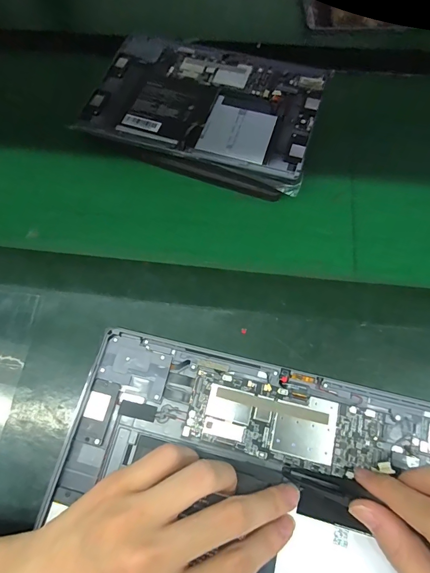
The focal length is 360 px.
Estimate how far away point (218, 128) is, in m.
0.40
